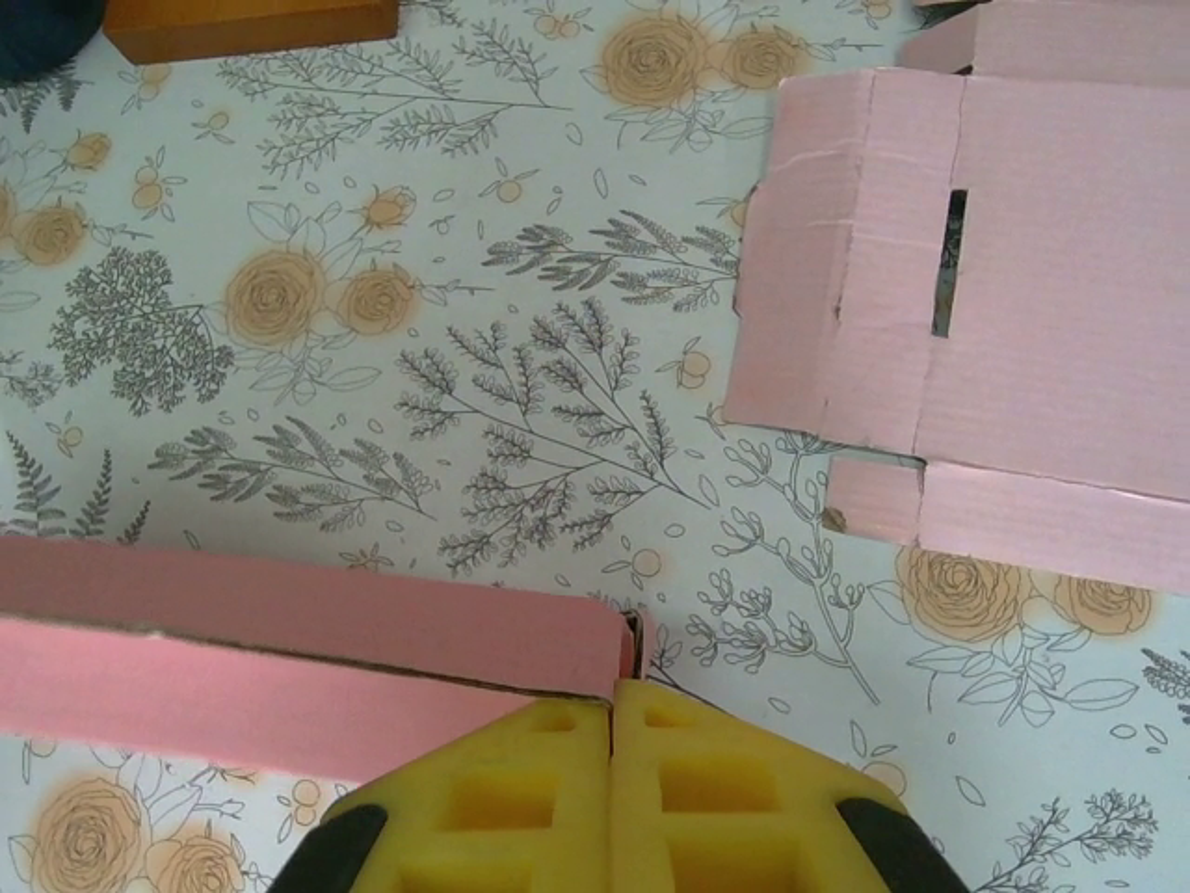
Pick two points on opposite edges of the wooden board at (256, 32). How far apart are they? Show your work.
True size ≈ 12.0 cm
Endpoints: (105, 32), (395, 32)
Size in pixels = 395 - 105 = 290 px
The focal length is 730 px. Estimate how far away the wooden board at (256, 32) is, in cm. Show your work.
Depth = focal length · true size / size in pixels = 730 · 12.0 / 290 = 30.2 cm
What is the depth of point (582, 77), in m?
0.285
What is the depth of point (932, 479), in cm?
22.7
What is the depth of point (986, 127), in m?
0.237
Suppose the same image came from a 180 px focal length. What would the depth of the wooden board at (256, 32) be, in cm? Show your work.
Depth = focal length · true size / size in pixels = 180 · 12.0 / 290 = 7.4 cm
